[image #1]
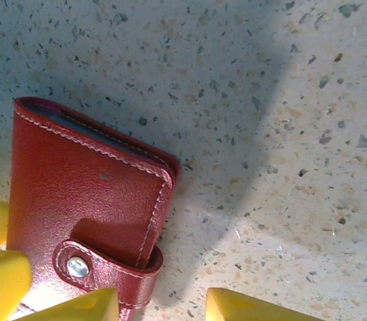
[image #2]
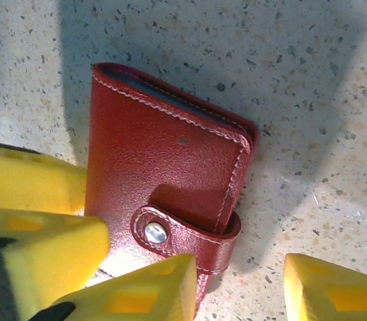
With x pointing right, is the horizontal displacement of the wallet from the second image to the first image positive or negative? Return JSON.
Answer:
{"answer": "negative"}
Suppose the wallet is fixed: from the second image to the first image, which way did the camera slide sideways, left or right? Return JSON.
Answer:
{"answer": "right"}
